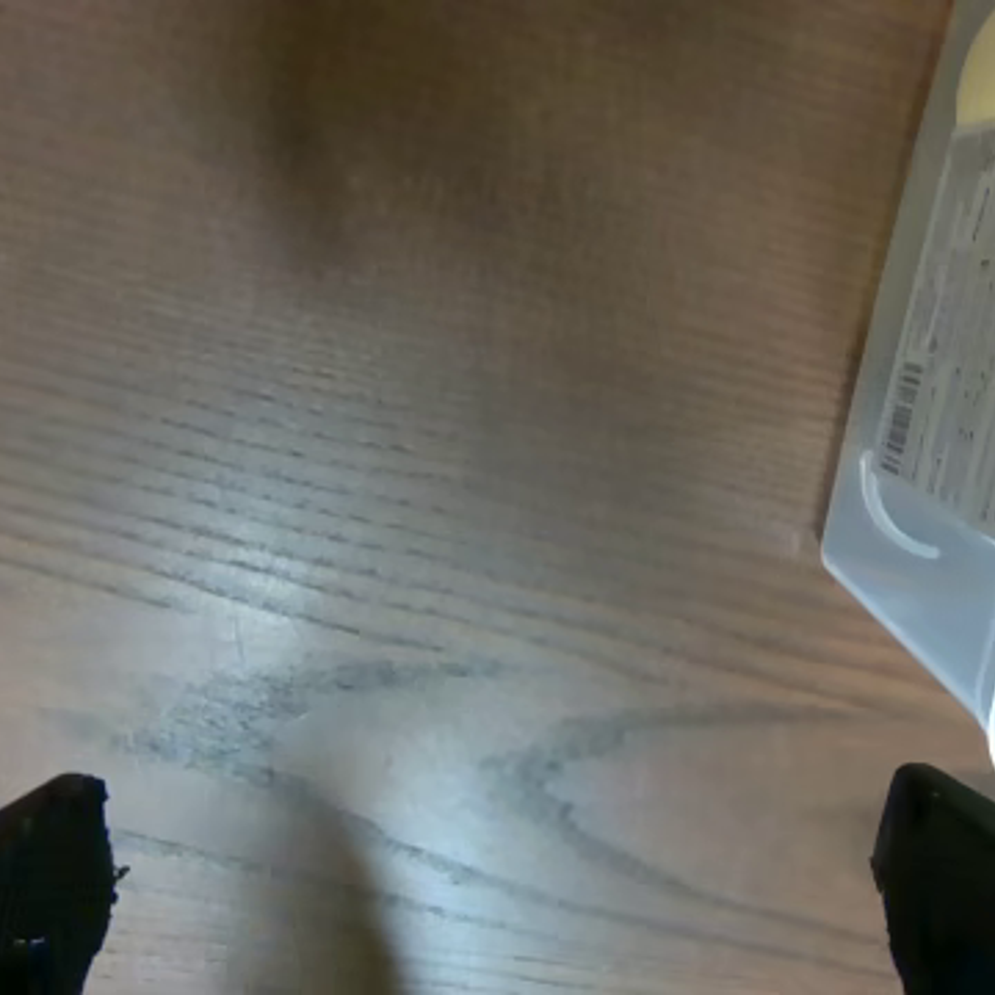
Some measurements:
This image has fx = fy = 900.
Gripper-to-container at x=977, y=429 alignment offset, please. Give it in millimetres.
Answer:
99 mm to the right and 7 mm up in the gripper frame.
Forward distance along the tool axis, fingertips to the container at x=977, y=429? Give it in millimetres.
Answer:
I'd say 93 mm.
